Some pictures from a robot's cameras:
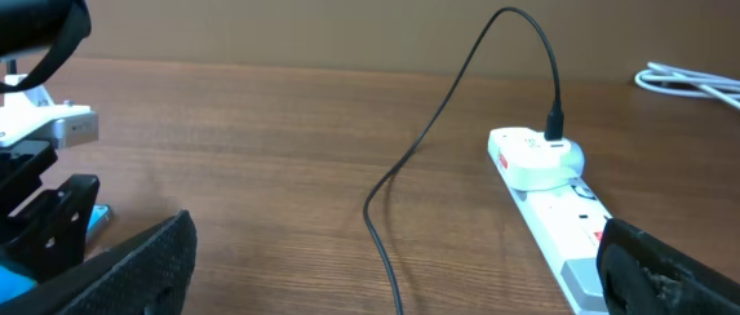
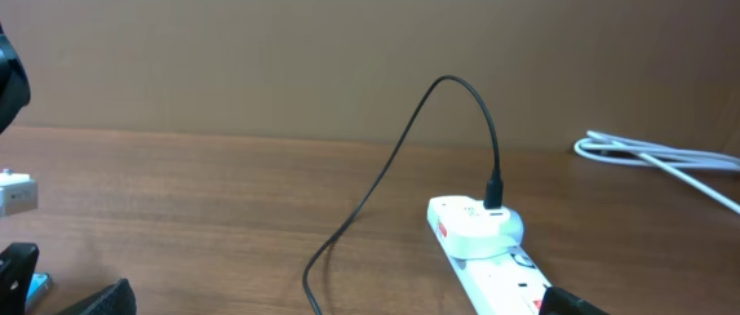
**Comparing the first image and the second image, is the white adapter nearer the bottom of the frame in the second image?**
Yes

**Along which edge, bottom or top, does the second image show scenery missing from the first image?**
Top

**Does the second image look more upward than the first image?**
Yes

